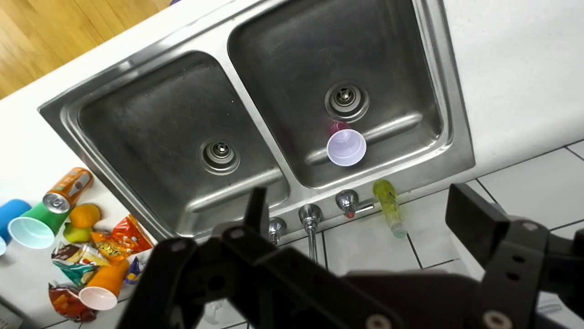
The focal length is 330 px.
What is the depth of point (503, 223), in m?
0.124
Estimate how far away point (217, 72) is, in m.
0.788
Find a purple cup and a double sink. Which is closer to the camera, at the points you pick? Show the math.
Purple cup: pixel (346, 147), depth ≈ 80.0 cm
Double sink: pixel (246, 96), depth ≈ 68.7 cm
Depths: 68.7 < 80.0
Closer to the camera: double sink
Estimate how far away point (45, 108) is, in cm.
68.9
